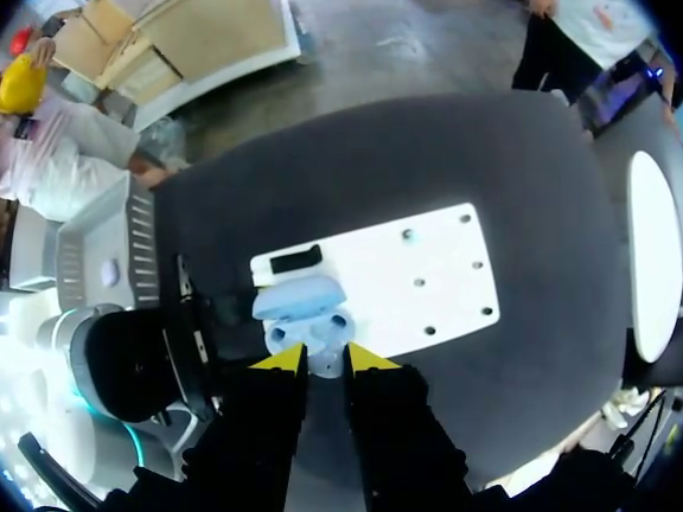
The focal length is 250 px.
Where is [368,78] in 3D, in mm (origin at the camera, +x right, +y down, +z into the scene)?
(142, -913, 1056)

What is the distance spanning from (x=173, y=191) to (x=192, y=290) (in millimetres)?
287

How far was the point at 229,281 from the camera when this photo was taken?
31.3 cm

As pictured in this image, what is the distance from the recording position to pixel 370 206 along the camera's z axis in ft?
1.001

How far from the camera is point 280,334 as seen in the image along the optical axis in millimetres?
131

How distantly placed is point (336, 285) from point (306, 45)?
1.673m

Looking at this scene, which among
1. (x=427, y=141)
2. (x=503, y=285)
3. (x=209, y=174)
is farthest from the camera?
(x=209, y=174)

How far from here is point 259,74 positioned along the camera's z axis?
1149mm

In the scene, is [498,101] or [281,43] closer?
[498,101]

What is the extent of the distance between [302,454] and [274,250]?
30.0 centimetres

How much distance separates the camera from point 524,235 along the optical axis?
0.913ft

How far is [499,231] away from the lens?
0.284 m

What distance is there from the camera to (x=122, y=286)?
24.5 centimetres

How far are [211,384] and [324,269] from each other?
188 mm

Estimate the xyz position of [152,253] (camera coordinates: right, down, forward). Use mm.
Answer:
(-303, -5, 321)

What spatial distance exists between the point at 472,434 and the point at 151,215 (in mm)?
613

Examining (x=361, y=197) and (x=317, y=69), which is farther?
(x=317, y=69)

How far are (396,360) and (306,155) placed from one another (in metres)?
0.291

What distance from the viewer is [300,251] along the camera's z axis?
0.282 metres

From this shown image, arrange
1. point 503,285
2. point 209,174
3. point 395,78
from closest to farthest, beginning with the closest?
point 503,285 → point 209,174 → point 395,78

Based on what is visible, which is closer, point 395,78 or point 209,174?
point 209,174

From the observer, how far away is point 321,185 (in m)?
0.314

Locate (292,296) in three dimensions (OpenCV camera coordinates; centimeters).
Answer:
(-2.3, 1.9, 11.6)
